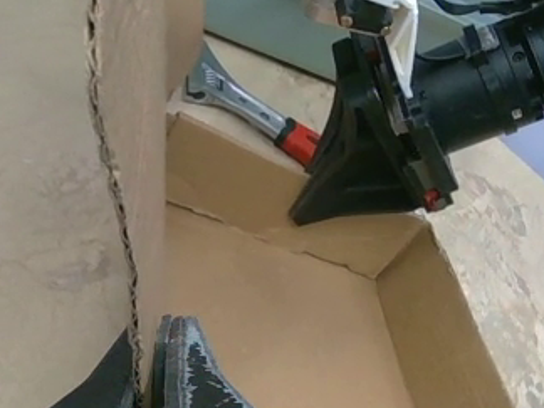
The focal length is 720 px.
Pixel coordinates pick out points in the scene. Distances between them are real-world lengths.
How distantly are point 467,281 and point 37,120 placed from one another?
341 millimetres

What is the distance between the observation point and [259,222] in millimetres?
465

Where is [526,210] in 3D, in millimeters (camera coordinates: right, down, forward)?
(231, 6, 684)

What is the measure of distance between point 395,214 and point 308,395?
5.21 inches

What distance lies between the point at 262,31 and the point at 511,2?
259 mm

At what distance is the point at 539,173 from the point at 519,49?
1.510 feet

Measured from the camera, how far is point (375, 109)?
0.382 metres

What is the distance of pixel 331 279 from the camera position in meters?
0.483

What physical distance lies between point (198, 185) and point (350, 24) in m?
0.156

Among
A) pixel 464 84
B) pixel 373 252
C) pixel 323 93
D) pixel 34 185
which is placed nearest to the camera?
pixel 464 84

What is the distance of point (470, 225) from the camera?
2.036 feet

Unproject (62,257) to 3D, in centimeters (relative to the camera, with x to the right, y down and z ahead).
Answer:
(-11.6, 3.0, 38.9)

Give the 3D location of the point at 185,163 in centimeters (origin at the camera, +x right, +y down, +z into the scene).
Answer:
(-5.3, -2.4, 43.5)

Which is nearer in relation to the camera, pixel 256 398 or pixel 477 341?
pixel 256 398

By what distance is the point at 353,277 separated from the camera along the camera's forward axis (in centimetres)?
49.7

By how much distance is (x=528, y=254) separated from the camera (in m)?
0.638

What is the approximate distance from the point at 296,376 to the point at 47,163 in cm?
19.3

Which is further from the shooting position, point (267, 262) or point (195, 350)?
point (267, 262)

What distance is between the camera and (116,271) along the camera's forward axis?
15.90 inches

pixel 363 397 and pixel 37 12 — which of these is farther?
pixel 37 12

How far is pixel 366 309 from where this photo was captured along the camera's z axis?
483 mm

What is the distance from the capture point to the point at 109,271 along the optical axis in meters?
0.401

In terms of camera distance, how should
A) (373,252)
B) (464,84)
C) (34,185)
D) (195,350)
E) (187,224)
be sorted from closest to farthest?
1. (195,350)
2. (464,84)
3. (34,185)
4. (187,224)
5. (373,252)
